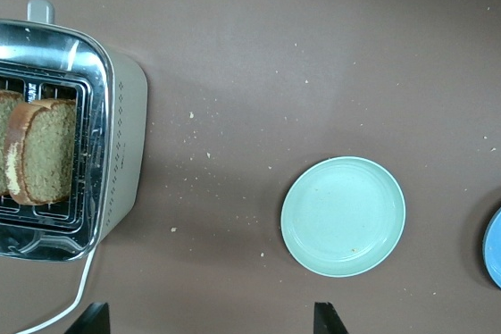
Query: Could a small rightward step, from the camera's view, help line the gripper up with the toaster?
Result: no
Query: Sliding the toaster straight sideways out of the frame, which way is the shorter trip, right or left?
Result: left
